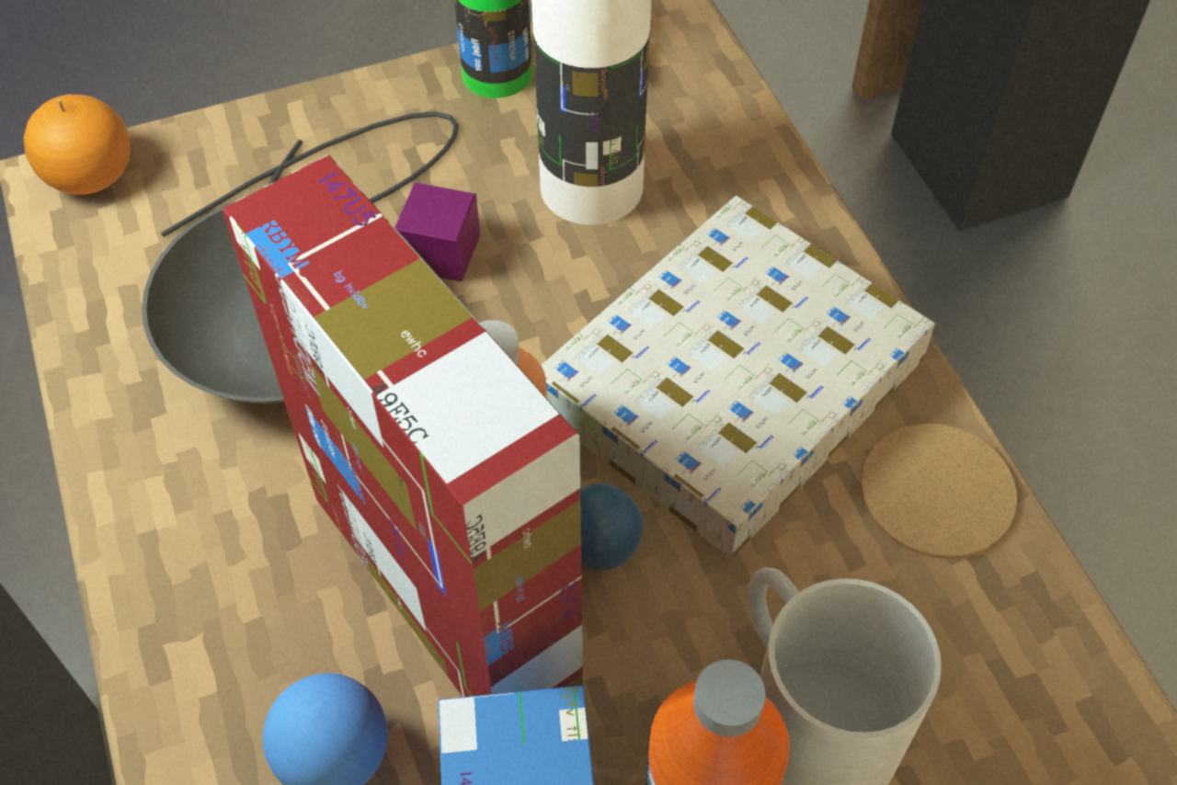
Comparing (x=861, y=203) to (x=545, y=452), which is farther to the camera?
(x=861, y=203)

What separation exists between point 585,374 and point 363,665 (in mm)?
225

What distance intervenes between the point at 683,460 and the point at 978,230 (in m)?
1.538

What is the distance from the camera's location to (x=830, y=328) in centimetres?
90.2

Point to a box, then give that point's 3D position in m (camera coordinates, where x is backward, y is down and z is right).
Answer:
[734, 371], at (-0.883, -0.013, 0.092)

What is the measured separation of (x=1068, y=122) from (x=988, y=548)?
1.430 m

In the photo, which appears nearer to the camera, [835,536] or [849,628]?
[849,628]

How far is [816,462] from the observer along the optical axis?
0.877m

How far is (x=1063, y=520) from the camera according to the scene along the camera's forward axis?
1.938 m

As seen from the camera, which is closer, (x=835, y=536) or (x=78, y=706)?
(x=835, y=536)

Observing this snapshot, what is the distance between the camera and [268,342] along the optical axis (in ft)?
2.410

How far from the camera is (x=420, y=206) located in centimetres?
95.9

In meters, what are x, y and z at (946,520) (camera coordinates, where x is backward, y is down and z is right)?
(-0.865, 0.080, 0.223)

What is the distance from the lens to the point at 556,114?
930mm

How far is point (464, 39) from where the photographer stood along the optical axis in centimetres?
104.7

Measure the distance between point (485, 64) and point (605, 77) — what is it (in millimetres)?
191

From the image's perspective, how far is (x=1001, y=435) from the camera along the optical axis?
6.623 feet

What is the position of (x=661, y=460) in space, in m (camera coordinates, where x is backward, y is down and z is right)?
(-0.846, 0.041, 0.044)
